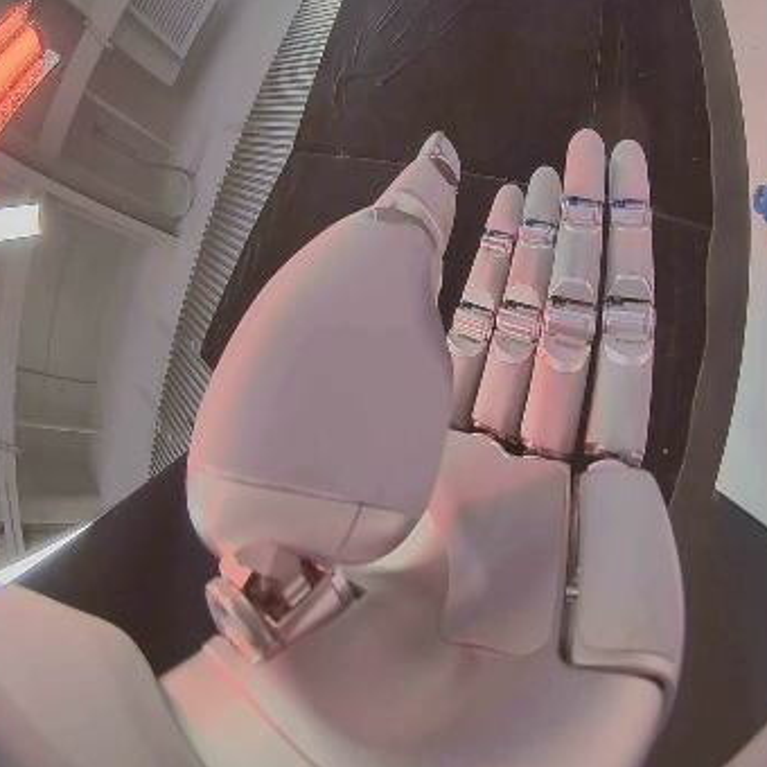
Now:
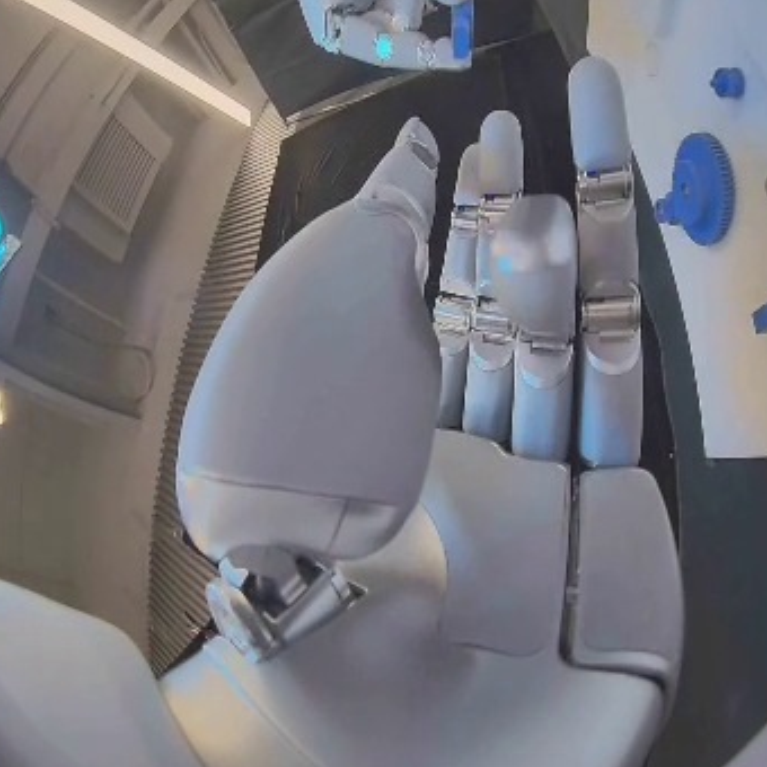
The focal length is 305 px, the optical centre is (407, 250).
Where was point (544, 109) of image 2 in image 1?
[643, 37]
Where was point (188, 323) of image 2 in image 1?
[231, 153]
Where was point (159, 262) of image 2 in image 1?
[209, 90]
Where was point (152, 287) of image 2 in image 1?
[200, 113]
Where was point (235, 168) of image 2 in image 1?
[297, 5]
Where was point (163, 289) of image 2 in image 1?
[211, 117]
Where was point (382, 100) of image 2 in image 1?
out of view
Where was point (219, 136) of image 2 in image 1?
out of view
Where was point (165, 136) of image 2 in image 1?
out of view
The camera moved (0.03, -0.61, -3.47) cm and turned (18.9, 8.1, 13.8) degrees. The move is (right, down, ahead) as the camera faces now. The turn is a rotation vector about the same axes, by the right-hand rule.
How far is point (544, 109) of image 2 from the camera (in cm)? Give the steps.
Same point in image 1: (643, 37)
Lens distortion: too large to triangulate
Estimated depth ≈ 85.4 cm
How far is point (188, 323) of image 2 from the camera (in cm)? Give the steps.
Same point in image 1: (231, 153)
Lens distortion: too large to triangulate
Estimated depth ≈ 133.8 cm
